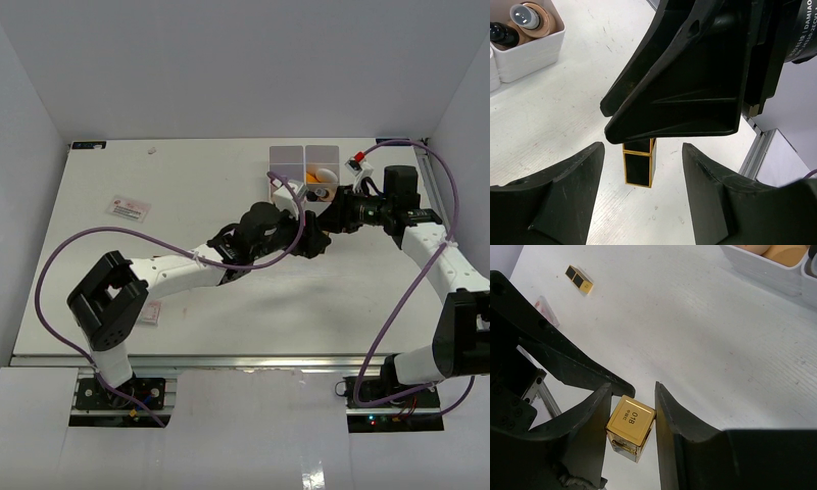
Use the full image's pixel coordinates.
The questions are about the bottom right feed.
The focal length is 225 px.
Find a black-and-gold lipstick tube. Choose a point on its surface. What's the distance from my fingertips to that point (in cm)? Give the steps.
Where the fingertips would meet: at (633, 387), depth ≈ 14.9 cm
Black-and-gold lipstick tube: at (630, 429), depth ≈ 12.2 cm
Ahead = object depth - fingertip depth = 12.2 - 14.9 = -2.7 cm
Right of the fingertips ≈ -0.1 cm
Down from the fingertips ≈ 2.0 cm
Straight-line distance = √(ahead² + right² + down²) = √((-2.7)² + (-0.1)² + 2.0²) = 3.4 cm
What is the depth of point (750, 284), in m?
0.278
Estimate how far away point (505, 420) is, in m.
0.158
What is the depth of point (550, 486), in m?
0.060
